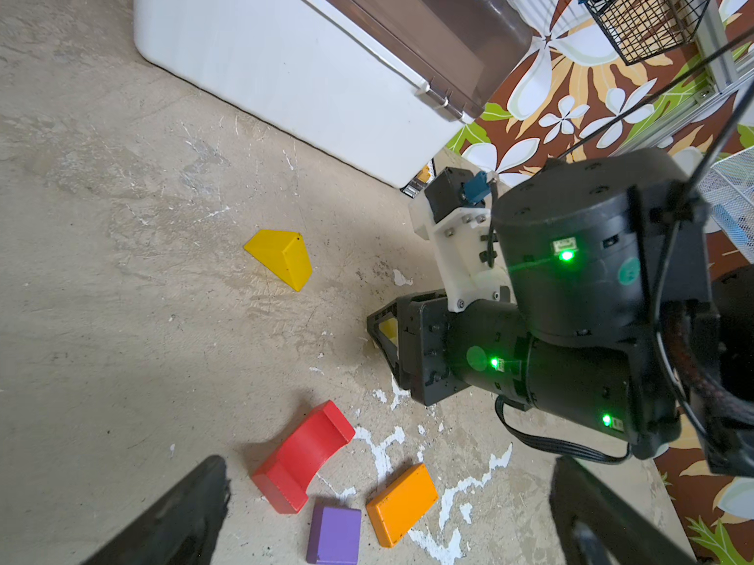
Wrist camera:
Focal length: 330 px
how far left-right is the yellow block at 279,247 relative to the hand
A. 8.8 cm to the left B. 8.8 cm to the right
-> A
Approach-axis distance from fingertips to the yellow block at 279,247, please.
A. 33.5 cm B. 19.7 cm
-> B
